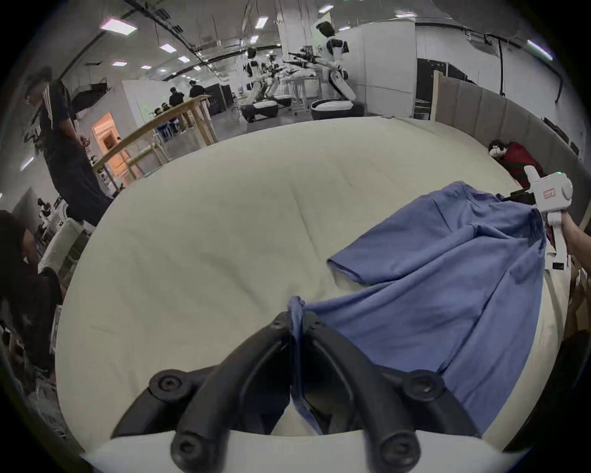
the surface at (297, 241)/the surface at (202, 364) closer to camera:
the surface at (202, 364)
sensor-to-surface at (287, 148) distance:
48 centimetres
depth of the surface at (213, 241):
26 centimetres
range to the surface at (256, 92):
248 centimetres
the surface at (275, 271) camera range:
21 centimetres
